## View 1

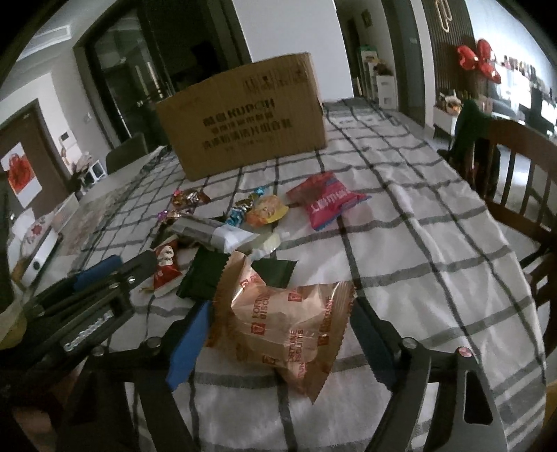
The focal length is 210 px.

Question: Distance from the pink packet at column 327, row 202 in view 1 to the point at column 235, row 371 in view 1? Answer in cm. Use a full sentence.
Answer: The distance of the point at column 235, row 371 in view 1 from the pink packet at column 327, row 202 in view 1 is about 14.7 centimeters.

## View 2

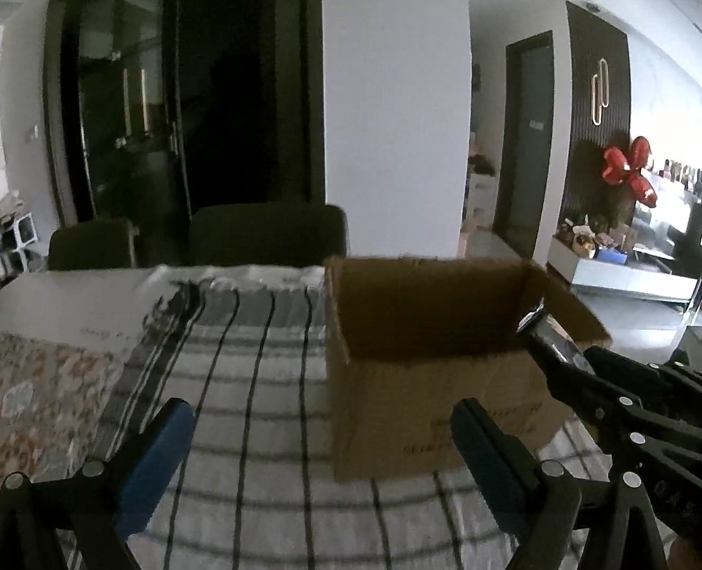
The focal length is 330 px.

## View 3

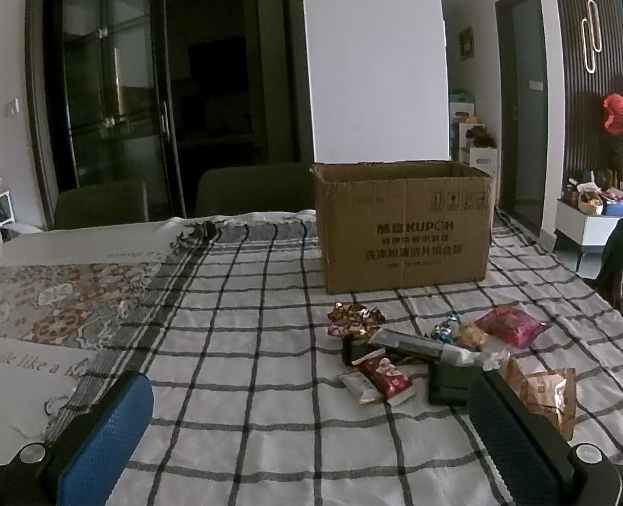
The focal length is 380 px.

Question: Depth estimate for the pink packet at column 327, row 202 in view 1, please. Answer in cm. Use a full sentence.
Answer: The pink packet at column 327, row 202 in view 1 sits 17.7 centimeters from the camera.

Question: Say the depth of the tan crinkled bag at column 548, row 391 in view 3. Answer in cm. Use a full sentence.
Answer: The tan crinkled bag at column 548, row 391 in view 3 has a depth from the camera of 24.5 centimeters.

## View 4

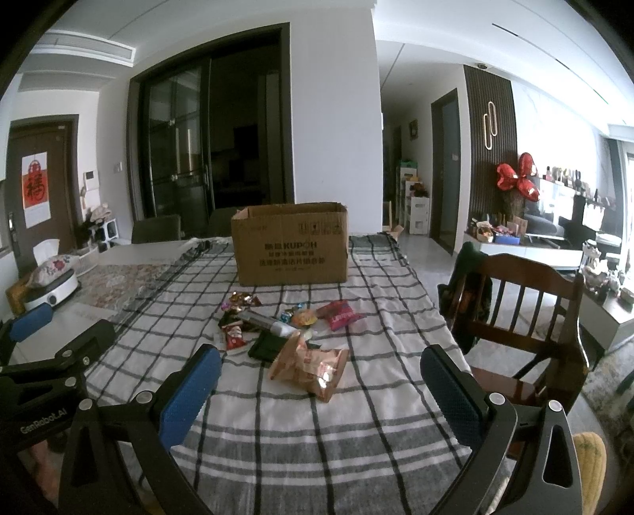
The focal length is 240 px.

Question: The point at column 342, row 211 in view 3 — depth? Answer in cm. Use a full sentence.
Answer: In camera coordinates, the point at column 342, row 211 in view 3 has a depth of 46.2 centimeters.

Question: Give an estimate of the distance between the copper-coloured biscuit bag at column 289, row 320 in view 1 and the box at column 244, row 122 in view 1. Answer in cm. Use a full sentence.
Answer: The distance of the copper-coloured biscuit bag at column 289, row 320 in view 1 from the box at column 244, row 122 in view 1 is about 26.6 centimeters.

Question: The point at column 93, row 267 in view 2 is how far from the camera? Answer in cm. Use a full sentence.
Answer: From the look of it, the point at column 93, row 267 in view 2 is 65.9 centimeters from the camera.

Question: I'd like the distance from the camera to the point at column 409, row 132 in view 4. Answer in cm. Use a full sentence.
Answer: The depth at the point at column 409, row 132 in view 4 is 381.6 centimeters.

